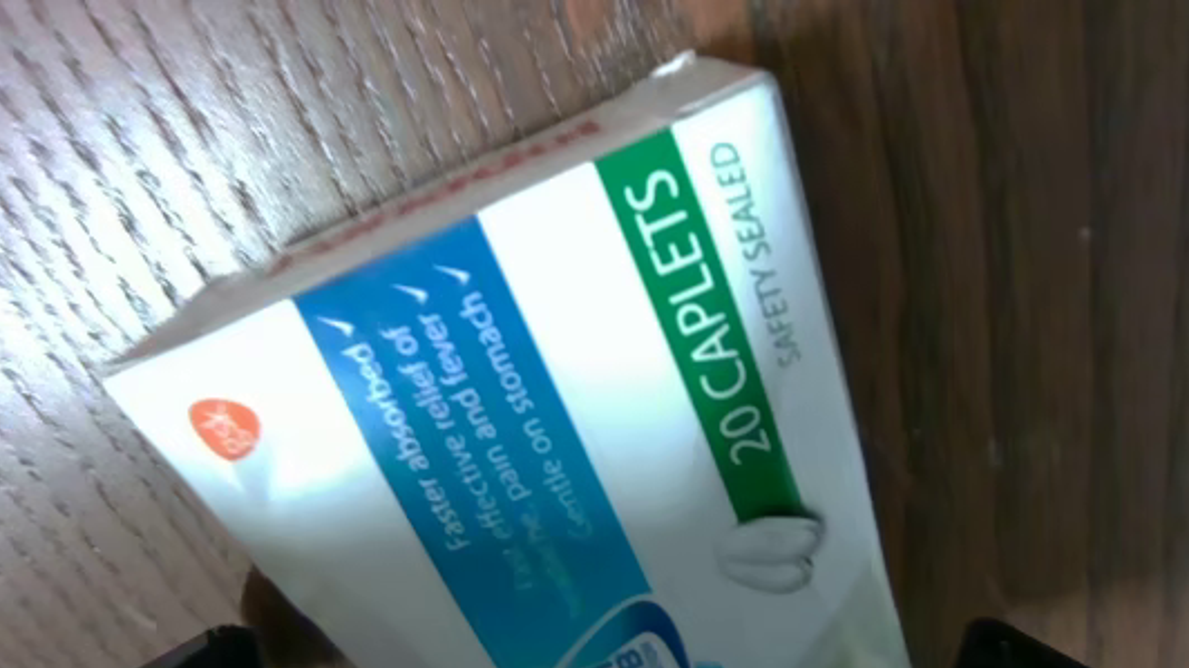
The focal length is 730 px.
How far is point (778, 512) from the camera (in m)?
0.061
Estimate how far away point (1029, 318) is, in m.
0.089
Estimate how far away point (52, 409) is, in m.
0.085
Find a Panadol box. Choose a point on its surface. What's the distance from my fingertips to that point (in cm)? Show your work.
Where the fingertips would meet: at (583, 660), depth ≈ 9.5 cm
Panadol box: at (499, 414), depth ≈ 5.6 cm
Ahead = object depth − fingertip depth = 5.6 − 9.5 = -3.9 cm
Right of the fingertips ≈ -0.6 cm
Down from the fingertips ≈ -3.3 cm
Distance = √(ahead² + right² + down²) = √((-3.9)² + (-0.6)² + (-3.3)²) = 5.1 cm
